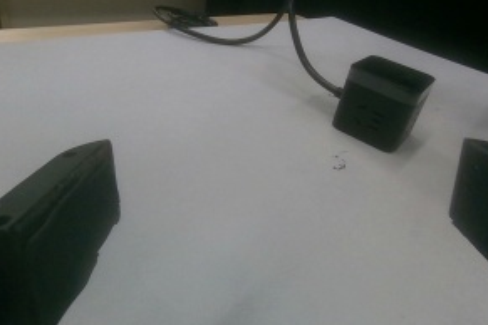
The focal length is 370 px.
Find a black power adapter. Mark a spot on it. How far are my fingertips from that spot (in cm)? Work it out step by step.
Where the fingertips would meet: pixel (279, 155), depth: about 11.4 cm
Black power adapter: pixel (388, 87), depth: about 28.1 cm
Ahead = object depth - fingertip depth = 28.1 - 11.4 = 16.7 cm
Right of the fingertips: about 9.8 cm
Down from the fingertips: about -4.1 cm
Total distance = sqrt(ahead^2 + right^2 + down^2) = sqrt(16.7^2 + 9.8^2 + (-4.1)^2) = 19.8 cm
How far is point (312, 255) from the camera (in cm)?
19.2
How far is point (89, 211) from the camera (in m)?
0.07
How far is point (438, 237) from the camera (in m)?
0.22
